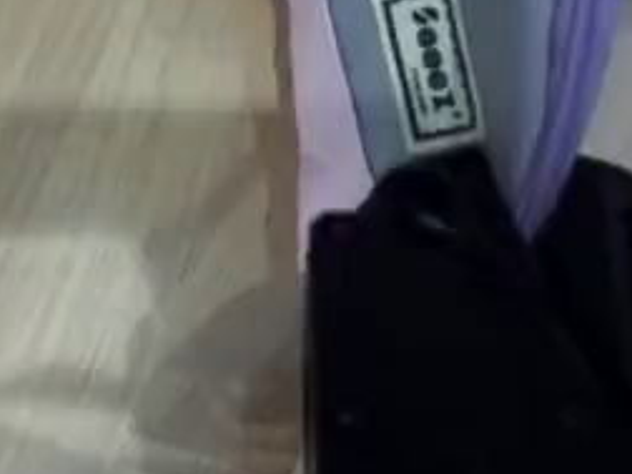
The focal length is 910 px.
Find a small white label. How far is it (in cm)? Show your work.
Position in the image: (415, 13)
Endpoints: (388, 72), (467, 54)
Size in pixels = √((467 - 388)² + (72 - 54)²) = 81 px
True size ≈ 1.7 cm
Depth = focal length × true size / size in pixels = 910 × 1.7 / 81 = 19.1 cm
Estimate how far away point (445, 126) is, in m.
0.194
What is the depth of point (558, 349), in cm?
13.5
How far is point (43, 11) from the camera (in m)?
0.250
